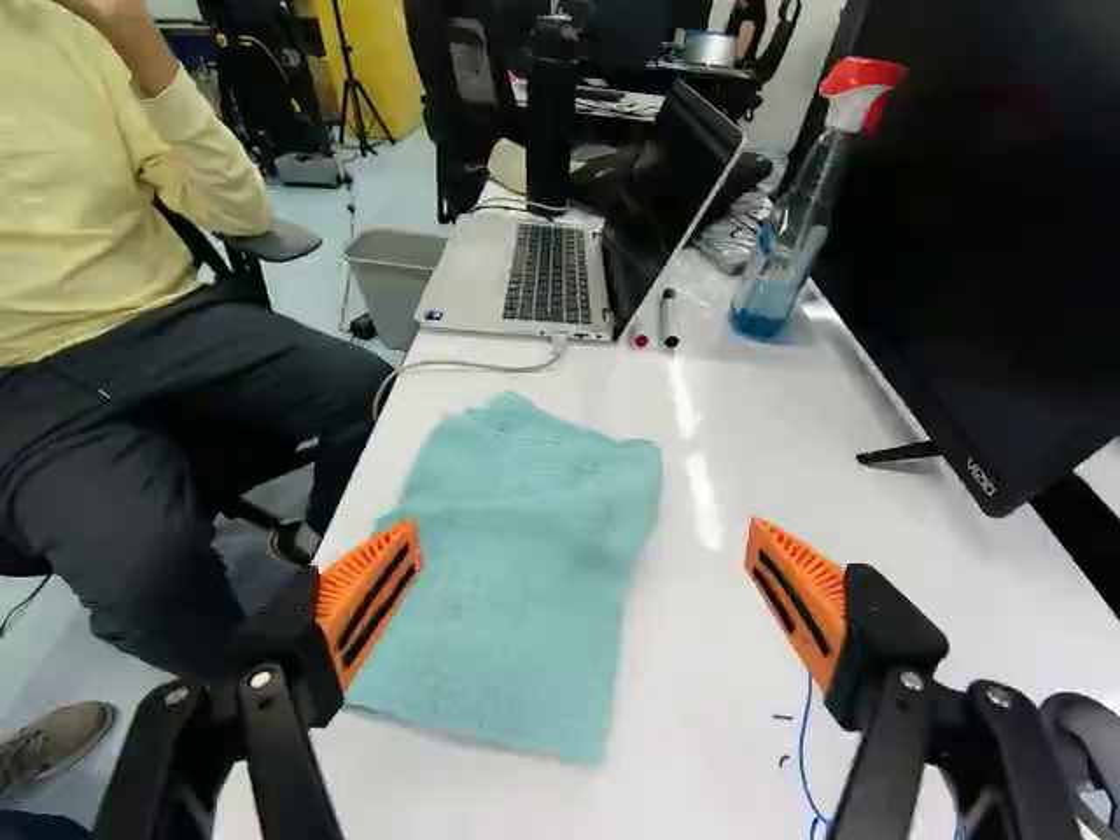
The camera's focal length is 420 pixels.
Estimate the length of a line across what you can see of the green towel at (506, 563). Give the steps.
True size ≈ 23.9 cm
Endpoints: (467, 739), (542, 409)
Apparent size = √((542 - 467)² + (739 - 409)²) = 338 px
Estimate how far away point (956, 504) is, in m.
0.367
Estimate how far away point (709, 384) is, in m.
0.453
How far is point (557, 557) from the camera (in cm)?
27.0
